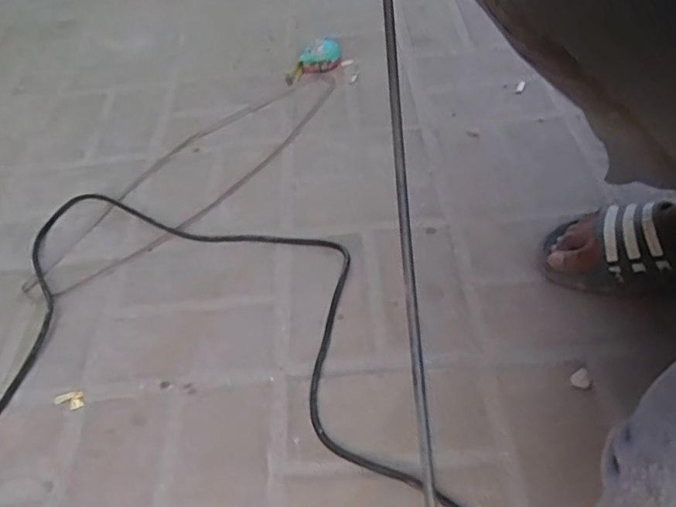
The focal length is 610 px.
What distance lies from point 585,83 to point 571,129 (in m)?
0.421

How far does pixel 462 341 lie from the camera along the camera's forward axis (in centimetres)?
63.5

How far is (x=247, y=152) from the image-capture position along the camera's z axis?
91.1 centimetres

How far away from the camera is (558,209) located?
768mm

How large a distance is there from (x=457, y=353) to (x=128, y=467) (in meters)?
0.340

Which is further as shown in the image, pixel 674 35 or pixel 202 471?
pixel 202 471

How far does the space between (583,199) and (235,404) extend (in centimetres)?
49.8

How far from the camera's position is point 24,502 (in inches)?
22.42

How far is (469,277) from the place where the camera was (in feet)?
2.305

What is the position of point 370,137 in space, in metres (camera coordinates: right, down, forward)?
(0.049, -0.173, 0.908)

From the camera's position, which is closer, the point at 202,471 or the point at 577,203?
the point at 202,471

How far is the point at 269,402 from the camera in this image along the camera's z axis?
617mm

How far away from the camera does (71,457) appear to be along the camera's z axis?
0.597m

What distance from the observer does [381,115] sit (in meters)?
0.940

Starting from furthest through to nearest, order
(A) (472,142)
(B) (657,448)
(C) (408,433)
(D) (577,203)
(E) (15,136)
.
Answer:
(E) (15,136) > (A) (472,142) > (D) (577,203) > (C) (408,433) > (B) (657,448)

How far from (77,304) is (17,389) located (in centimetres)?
12.1

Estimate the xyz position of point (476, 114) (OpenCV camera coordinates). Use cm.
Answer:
(20.8, -20.8, 91.8)

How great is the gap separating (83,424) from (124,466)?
7.4 centimetres

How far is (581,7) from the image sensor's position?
447 millimetres

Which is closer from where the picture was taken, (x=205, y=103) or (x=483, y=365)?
(x=483, y=365)

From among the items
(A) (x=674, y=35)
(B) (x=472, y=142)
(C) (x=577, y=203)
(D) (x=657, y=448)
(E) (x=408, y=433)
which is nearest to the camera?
(D) (x=657, y=448)

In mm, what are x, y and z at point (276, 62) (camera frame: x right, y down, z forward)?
(-107, -333, 1066)

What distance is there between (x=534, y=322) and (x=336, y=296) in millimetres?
214
